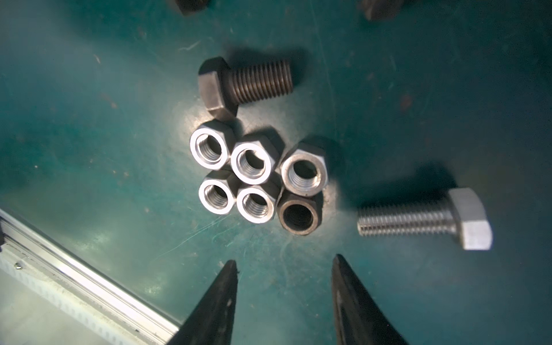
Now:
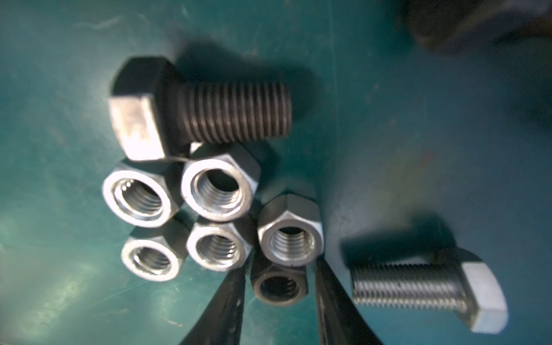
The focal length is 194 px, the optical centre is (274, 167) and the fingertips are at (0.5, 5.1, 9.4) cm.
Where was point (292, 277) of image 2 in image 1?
[307, 206]
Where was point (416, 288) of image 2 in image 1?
[411, 218]
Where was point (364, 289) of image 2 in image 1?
[367, 223]
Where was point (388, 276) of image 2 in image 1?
[387, 211]
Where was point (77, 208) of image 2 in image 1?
[171, 166]
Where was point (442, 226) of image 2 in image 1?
[439, 167]
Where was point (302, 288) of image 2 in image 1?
[315, 218]
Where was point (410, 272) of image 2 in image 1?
[406, 206]
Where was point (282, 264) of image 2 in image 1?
[299, 194]
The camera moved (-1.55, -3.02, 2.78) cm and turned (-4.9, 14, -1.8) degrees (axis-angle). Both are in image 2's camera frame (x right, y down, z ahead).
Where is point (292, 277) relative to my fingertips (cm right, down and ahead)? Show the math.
Same point in image 1: (307, 206)
Lens distortion: small
With the camera's turn undone = (307, 206) rotated by (4.9, -14, 1.8) degrees = (258, 189)
Shift in y = 189 - 277 = -88 px
Pixels from centre = 189 - 167 = 22 px
Depth = (focal length * move down - pixels from centre * move ahead) / shift = (194 * (-3.02) - 22 * 2.78) / (-88) = (-585.88 - 61.16) / (-88) = -647.04 / (-88) = 7.4 cm
Right of the camera: about 0.7 cm
Down from the camera: about 3.9 cm
Offset = (right, down, depth) - fingertips = (0.7, 3.9, 7.4) - (0.5, 5.1, 9.4) = (0.2, -1.2, -2.0) cm
Would the fingertips close on that exact spot? no
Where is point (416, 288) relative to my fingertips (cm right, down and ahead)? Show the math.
Same point in image 1: (411, 218)
Lens distortion: small
With the camera's turn undone = (411, 218) rotated by (4.9, -14, 1.8) degrees = (347, 198)
Shift in y = 198 - 288 = -90 px
Pixels from centre = 198 - 167 = 31 px
Depth = (focal length * move down - pixels from centre * move ahead) / shift = (194 * (-3.02) - 31 * 2.78) / (-90) = (-585.88 - 86.18) / (-90) = -672.06 / (-90) = 7.5 cm
Right of the camera: about 5.5 cm
Down from the camera: about 4.4 cm
Offset = (right, down, depth) - fingertips = (5.5, 4.4, 7.5) - (0.5, 5.1, 9.4) = (5.0, -0.7, -1.9) cm
Would the fingertips close on that exact spot? no
